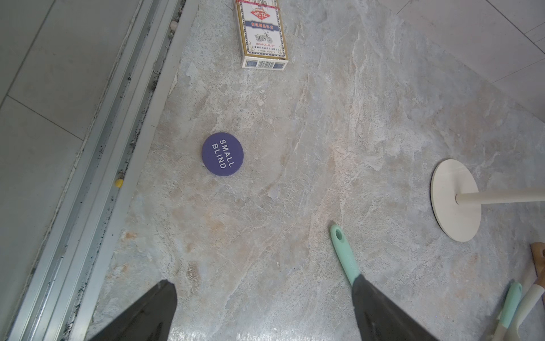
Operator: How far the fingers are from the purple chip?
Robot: 0.151 meters
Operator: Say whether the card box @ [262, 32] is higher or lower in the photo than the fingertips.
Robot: higher
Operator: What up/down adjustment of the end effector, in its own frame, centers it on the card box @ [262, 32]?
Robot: 0.134 meters up
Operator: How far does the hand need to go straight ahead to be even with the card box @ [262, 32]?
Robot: 0.229 meters
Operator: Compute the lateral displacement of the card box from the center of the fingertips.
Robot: 0.002 meters left
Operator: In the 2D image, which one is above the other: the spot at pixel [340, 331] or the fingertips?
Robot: the fingertips
